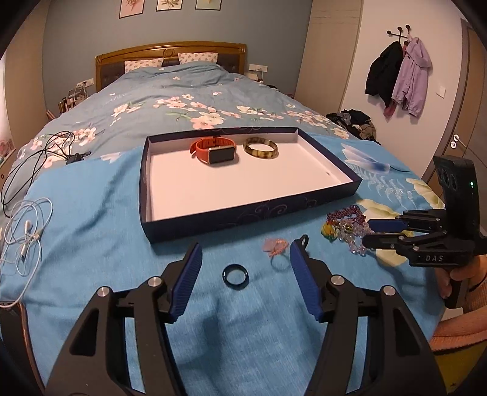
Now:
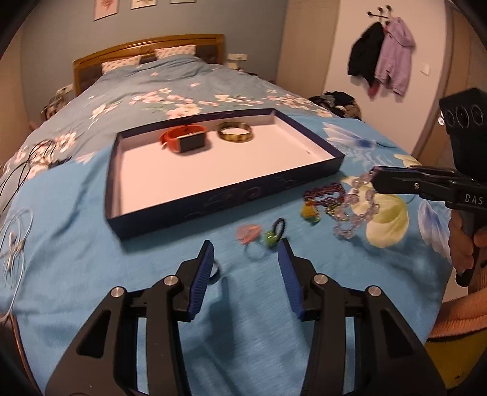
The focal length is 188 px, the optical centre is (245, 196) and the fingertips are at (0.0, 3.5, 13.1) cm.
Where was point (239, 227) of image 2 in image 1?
[266, 239]
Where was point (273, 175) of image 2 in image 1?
[299, 195]
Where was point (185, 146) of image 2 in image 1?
[215, 158]
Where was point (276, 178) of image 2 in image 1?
[301, 198]
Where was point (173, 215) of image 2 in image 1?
[205, 224]
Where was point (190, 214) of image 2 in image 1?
[222, 225]
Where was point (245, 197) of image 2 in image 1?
[272, 212]
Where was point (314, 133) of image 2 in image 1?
[334, 155]
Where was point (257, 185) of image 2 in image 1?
[285, 203]
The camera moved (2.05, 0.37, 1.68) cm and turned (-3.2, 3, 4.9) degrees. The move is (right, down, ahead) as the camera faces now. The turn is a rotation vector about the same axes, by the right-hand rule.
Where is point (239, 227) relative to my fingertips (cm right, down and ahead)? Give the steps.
In image 1: (266, 239)
Lens distortion: small
Without the rotation = (266, 239) rotated by (3.2, -3, -4.9) degrees = (259, 226)
Parallax in x = 259 - 239 = 20 px
Pixels from centre = 259 - 245 = 14 px
Depth = (focal length × move right - pixels from centre × move ahead) / parallax = (188 × 2.05 - 14 × 1.68) / 20 = (385.4 - 23.52) / 20 = 361.88 / 20 = 18.1 cm
Right of the camera = (x - centre x) × depth / focal length = (239 - 245) × 18.1 / 188 = -0.6 cm
Down from the camera = (y - centre y) × depth / focal length = (227 - 196) × 18.1 / 188 = 3.0 cm
From the fingertips = (right, down, depth) - fingertips = (-0.6, 3.0, 18.1) - (0.0, 3.5, 13.1) = (-0.6, -0.5, 5.0) cm
Would closing now pinch that exact spot? no
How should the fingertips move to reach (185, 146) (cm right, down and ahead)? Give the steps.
In image 1: (215, 158)
Lens distortion: too large to triangulate
Estimated depth ≈ 24.7 cm
Right of the camera ≈ -8.4 cm
Down from the camera ≈ -6.9 cm
From the fingertips = (right, down, depth) - fingertips = (-8.4, -6.9, 24.7) - (0.0, 3.5, 13.1) = (-8.4, -10.4, 11.6) cm
Would closing now pinch that exact spot? no
